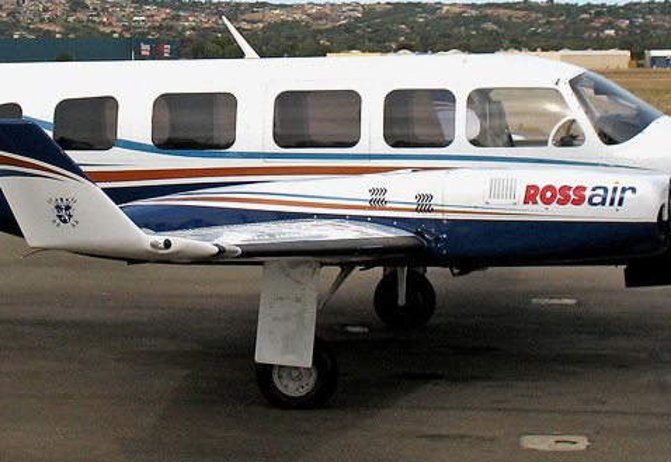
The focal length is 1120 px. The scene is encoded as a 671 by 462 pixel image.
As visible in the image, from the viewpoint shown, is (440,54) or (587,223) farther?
(440,54)

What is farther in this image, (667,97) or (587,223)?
(667,97)

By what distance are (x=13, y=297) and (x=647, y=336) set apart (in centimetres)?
707

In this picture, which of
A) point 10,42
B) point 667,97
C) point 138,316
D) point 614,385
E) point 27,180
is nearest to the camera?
point 27,180

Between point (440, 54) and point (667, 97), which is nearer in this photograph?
point (440, 54)

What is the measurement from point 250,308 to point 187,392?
10.6 feet

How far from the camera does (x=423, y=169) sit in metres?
9.88

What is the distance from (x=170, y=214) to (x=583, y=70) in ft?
12.7

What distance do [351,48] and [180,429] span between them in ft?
104

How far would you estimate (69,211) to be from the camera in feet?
25.6

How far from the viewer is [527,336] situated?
36.6 feet

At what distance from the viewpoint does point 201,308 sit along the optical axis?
12.3m

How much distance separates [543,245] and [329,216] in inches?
68.2

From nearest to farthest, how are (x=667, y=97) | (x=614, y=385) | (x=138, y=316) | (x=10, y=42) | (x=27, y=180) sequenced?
(x=27, y=180)
(x=614, y=385)
(x=138, y=316)
(x=667, y=97)
(x=10, y=42)

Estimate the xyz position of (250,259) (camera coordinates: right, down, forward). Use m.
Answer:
(-0.64, 0.21, 8.44)

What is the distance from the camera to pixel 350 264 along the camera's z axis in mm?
8880

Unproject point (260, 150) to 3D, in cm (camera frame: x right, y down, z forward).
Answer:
(-69, -73, 1015)

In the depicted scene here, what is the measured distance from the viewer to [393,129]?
998cm

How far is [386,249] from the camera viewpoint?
27.8 ft

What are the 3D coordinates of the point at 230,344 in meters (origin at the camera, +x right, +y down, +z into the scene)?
(-1.01, 1.09, 10.76)

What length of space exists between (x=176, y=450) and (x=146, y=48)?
159ft

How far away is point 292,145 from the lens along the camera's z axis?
33.2 feet

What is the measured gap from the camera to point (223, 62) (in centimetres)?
1069
